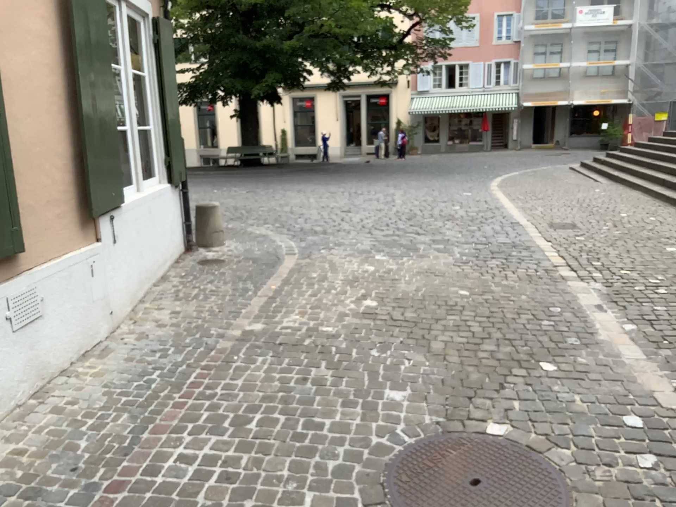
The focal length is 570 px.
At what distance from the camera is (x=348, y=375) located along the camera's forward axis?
323 centimetres

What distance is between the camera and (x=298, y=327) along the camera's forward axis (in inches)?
156

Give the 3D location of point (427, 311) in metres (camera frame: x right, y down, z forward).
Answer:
(0.71, 0.43, 4.23)

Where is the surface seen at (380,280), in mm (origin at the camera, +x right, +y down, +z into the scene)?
(420, 229, 4973)

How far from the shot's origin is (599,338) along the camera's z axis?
3.69m

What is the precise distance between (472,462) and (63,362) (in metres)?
2.35

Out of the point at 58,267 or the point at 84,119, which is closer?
the point at 58,267

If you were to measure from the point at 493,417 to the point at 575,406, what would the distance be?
0.44m

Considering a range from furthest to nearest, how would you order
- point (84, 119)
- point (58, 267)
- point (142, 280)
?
point (142, 280)
point (84, 119)
point (58, 267)

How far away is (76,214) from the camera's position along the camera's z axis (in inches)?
137

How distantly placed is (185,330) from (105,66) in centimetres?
217

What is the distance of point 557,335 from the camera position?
3.74m

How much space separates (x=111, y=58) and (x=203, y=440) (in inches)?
130

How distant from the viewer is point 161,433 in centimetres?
268

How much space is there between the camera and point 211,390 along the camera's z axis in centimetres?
307

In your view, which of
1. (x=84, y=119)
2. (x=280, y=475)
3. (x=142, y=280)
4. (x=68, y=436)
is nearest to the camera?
(x=280, y=475)

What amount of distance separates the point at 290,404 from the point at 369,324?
47.4 inches

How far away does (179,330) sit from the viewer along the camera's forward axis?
389 centimetres

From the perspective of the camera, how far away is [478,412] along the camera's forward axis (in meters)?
2.81

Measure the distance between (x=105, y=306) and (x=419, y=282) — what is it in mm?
2519

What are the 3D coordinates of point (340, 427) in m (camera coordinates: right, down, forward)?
(0.04, 0.82, 2.69)

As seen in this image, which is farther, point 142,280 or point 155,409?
point 142,280

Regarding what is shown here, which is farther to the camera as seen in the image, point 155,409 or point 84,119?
point 84,119
